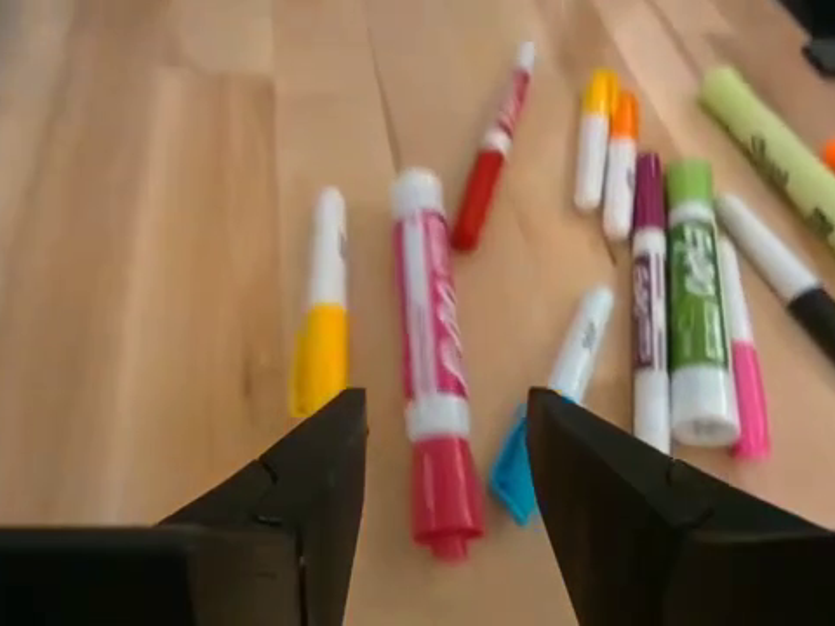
Suppose the light blue marker at pixel [581, 346] was accidentally set down in the red-capped marker at pixel [430, 409]'s spot. To return it, should it go left or right in this view?
1. right
2. left
1. right
Exchanging the yellow marker at pixel [320, 313] with the light blue marker at pixel [581, 346], does the yellow marker at pixel [320, 313] travel toward the image's right or left side?
1. left
2. right
2. right
In a coordinate system for this image where y increases upward, would the red-capped marker at pixel [430, 409] get a lower y value than the yellow marker at pixel [320, 313]?
1. no
2. yes
2. yes
